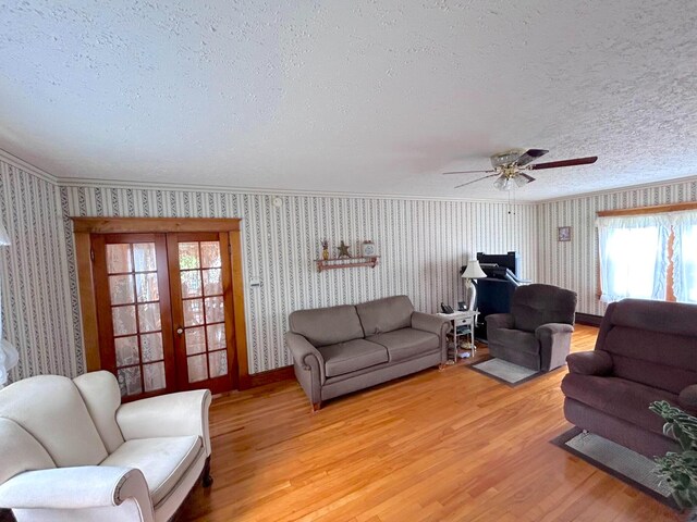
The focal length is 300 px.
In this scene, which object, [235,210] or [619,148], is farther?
[235,210]

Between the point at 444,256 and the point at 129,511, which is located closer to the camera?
the point at 129,511

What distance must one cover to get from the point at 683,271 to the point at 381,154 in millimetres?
4872

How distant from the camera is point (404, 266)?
4.68 metres

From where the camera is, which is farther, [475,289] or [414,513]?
[475,289]

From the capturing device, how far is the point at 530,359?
12.0ft

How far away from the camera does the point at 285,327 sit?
385cm

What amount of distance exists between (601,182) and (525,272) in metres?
2.36

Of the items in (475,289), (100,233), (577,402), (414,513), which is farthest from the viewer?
(475,289)

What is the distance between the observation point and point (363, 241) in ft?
14.2

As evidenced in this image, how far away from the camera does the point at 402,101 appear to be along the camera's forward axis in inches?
62.1

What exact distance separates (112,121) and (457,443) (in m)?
3.29

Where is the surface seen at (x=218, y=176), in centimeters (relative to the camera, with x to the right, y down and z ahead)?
(-132, -85, 299)

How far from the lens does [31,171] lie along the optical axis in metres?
2.36

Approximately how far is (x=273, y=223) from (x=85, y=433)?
2.57 meters

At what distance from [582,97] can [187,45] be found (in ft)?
6.40

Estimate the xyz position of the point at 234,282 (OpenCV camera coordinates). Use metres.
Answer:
(-1.35, 0.25, 3.51)

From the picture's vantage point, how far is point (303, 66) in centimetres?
124

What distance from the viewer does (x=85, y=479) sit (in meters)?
1.31

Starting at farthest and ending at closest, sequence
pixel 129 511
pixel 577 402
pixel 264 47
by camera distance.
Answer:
pixel 577 402 → pixel 129 511 → pixel 264 47

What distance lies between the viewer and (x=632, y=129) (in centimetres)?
215

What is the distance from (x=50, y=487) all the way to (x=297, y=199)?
127 inches

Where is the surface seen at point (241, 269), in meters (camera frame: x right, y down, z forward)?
(-1.28, 0.10, 3.54)
